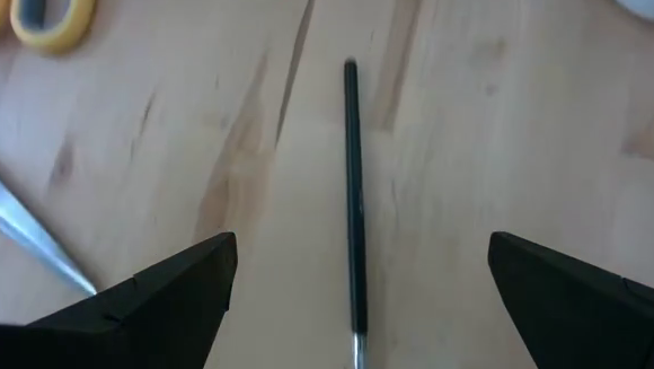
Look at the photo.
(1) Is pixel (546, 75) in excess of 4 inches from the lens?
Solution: Yes
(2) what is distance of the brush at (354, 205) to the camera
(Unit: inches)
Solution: Approximately 5.8 inches
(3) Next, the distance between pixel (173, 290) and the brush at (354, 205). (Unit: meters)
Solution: Approximately 0.086 meters
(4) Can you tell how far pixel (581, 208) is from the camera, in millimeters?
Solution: Approximately 144 millimeters
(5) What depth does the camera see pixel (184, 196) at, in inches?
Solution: Approximately 6.0 inches
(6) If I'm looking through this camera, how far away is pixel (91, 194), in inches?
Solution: Approximately 6.1 inches
